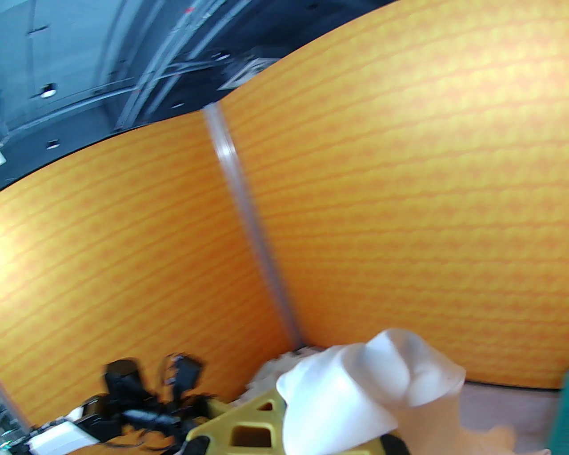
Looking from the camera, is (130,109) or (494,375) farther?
(130,109)

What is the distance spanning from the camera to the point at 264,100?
719mm

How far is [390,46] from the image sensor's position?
44.4 cm

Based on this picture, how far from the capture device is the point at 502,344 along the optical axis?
0.512 meters

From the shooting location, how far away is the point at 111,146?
690 millimetres

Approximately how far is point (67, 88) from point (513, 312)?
459.3 centimetres

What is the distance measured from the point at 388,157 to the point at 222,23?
3034 millimetres

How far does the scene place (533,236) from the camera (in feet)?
1.295

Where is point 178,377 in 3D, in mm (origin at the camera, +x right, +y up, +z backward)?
(-153, -196, -376)

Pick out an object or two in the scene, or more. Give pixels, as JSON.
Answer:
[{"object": "shirt", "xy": [365, 387]}]

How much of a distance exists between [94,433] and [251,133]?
2.680ft

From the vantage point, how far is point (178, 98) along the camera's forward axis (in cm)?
363.8

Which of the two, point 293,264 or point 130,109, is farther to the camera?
point 130,109

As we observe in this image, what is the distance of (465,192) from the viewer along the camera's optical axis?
47.4 centimetres

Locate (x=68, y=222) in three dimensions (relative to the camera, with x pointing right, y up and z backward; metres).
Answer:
(-0.570, 0.050, -0.620)

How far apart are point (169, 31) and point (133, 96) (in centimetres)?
119.4

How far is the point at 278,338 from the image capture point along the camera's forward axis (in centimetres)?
105.2

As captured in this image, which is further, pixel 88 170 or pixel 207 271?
pixel 207 271
